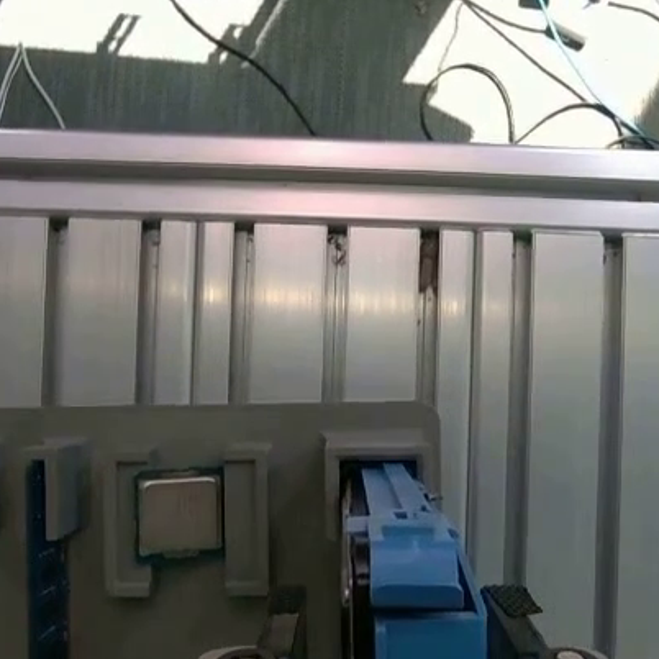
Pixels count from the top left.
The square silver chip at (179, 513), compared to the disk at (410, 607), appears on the left side in the image.
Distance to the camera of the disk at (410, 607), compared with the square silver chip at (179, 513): closer.
